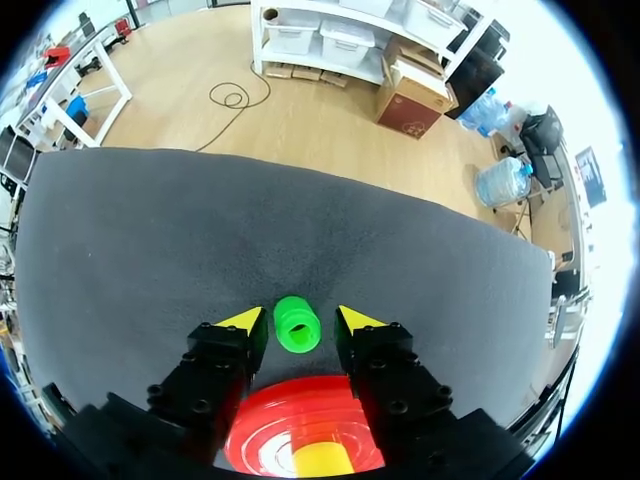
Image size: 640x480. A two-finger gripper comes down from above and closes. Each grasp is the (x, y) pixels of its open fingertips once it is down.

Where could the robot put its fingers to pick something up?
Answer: [[259, 325], [327, 309]]

